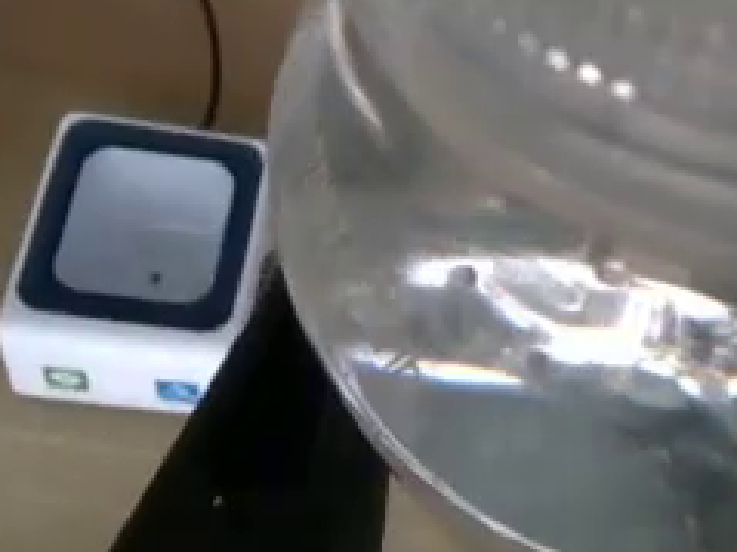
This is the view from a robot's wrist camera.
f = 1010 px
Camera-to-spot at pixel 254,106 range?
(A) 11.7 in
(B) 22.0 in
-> (B)
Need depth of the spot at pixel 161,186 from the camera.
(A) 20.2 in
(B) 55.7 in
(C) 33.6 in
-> (A)
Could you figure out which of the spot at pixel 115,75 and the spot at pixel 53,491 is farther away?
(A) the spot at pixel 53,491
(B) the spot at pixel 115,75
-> (B)
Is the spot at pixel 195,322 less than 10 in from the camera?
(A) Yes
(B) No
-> (B)
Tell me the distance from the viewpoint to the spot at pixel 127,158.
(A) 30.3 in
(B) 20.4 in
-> (B)
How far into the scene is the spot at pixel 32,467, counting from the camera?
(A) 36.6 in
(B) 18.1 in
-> (B)
